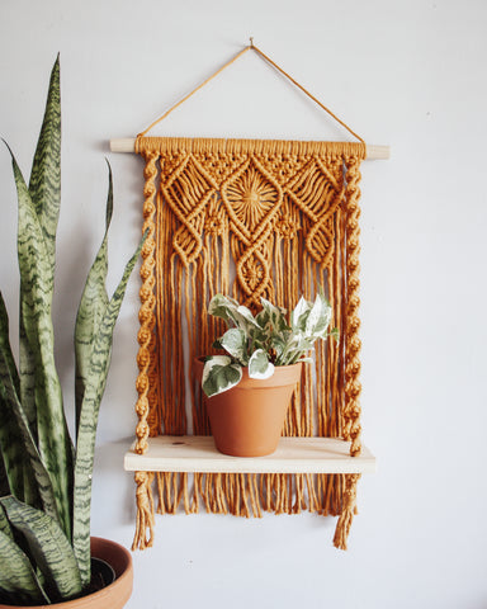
The camera sees the twisted cord seen at (146, 308) at a depth of 0.996 m.
The macrame tassel seen at (143, 511) is at a depth of 0.995 m.
Seen from the camera, the wooden dowel rod lies at a depth of 1.032 m.
The macrame tassel seen at (143, 511) and the hanging shelf assembly seen at (213, 226) sit about 0.449 m from each other.
The camera depth at the hanging shelf assembly is 1.042 m.
The z-distance from the camera to pixel (321, 485) is 1.060 m.
Looking through the camera, pixel (185, 56) is about 1.061 m away.
